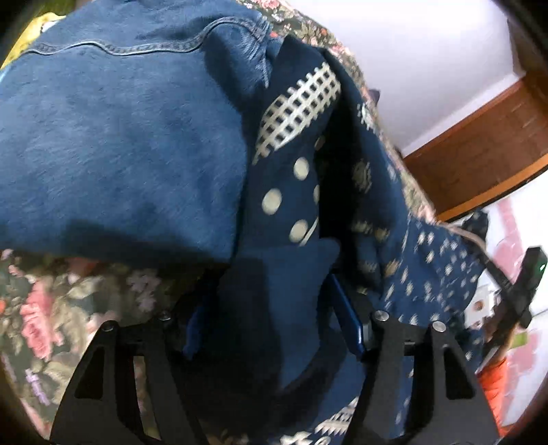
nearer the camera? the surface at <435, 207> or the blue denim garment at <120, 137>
blue denim garment at <120, 137>
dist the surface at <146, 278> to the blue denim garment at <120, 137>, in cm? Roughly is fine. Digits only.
9
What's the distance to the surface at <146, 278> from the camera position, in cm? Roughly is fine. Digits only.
11
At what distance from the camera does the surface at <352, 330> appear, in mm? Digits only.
70
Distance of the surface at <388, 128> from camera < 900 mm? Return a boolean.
false
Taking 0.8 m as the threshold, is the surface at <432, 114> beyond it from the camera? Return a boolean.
true
